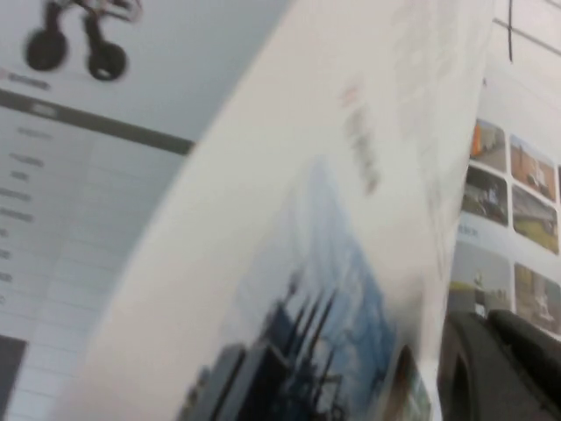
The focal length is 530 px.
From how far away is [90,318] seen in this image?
0.708 feet

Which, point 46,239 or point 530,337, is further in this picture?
point 46,239

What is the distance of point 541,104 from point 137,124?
0.264 meters

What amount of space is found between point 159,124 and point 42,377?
0.126 m

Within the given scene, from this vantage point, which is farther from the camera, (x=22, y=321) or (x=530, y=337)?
(x=22, y=321)

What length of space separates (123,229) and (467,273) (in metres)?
0.175

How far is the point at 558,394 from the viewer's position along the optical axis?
84mm

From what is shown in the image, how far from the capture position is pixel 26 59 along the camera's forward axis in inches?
9.87

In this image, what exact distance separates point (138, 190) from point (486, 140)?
0.211 metres

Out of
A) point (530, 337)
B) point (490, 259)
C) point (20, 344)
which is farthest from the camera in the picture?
point (490, 259)

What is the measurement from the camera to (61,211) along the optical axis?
0.228m

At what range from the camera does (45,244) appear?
221mm

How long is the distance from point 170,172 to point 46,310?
3.27 inches

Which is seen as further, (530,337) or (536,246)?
(536,246)

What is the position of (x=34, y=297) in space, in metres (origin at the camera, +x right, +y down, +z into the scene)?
(-0.096, 0.032, 0.211)

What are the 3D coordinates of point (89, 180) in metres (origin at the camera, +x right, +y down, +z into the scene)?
(-0.084, -0.017, 0.239)

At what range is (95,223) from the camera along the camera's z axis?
0.761ft

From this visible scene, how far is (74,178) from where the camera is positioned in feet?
0.775

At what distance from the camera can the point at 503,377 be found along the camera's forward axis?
83 millimetres

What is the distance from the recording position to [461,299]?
10.62 inches

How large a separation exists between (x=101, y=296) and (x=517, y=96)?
11.36 inches

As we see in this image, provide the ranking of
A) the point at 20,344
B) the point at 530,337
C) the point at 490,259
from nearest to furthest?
the point at 530,337 < the point at 20,344 < the point at 490,259

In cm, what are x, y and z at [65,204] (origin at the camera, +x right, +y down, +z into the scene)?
(-9.1, -0.5, 23.0)
